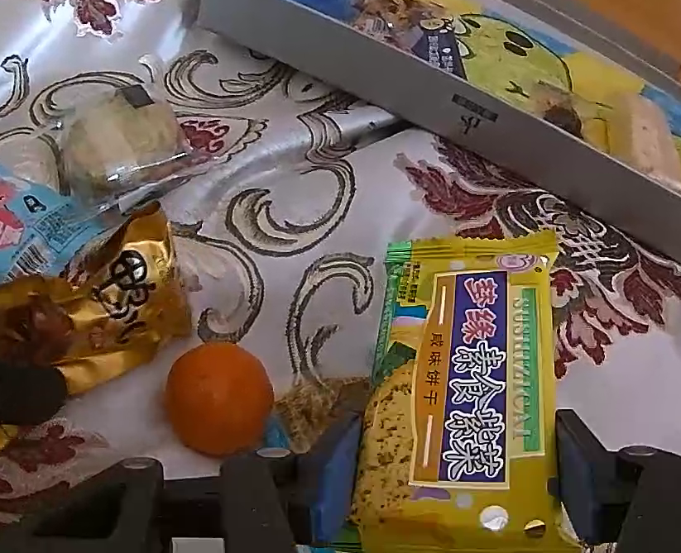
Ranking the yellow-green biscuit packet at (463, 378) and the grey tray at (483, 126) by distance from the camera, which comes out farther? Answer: the grey tray
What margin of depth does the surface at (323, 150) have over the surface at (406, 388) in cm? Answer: 14.3 centimeters
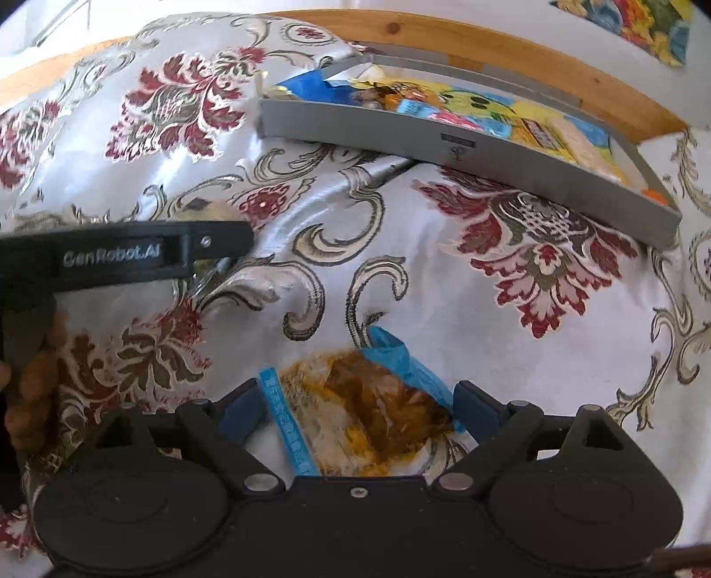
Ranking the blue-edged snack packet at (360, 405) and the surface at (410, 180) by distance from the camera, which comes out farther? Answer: the surface at (410, 180)
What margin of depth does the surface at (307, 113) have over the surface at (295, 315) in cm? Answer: 5.6 centimeters
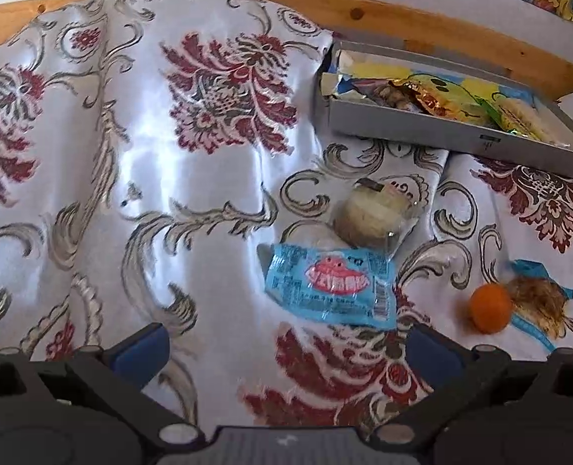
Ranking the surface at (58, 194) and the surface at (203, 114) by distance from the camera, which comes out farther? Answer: the surface at (203, 114)
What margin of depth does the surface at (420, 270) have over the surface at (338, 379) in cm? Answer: 7.0 centimeters
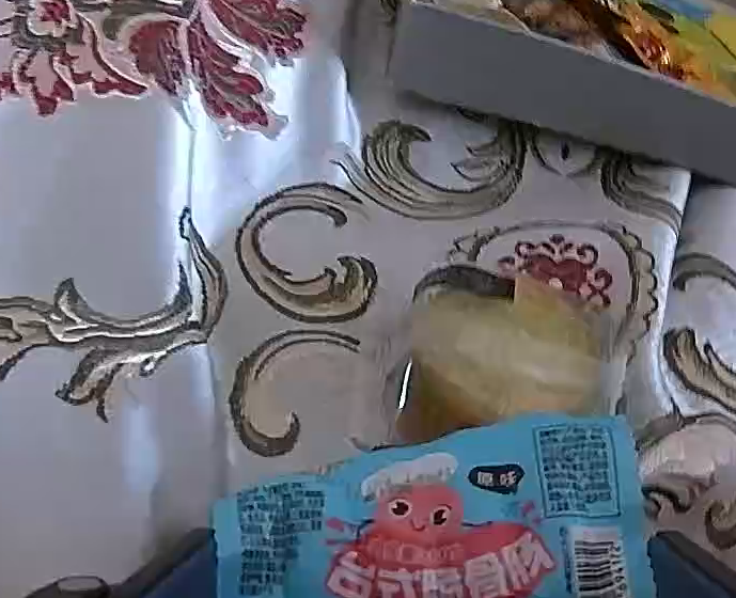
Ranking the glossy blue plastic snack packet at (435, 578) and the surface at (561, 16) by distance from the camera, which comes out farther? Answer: the surface at (561, 16)
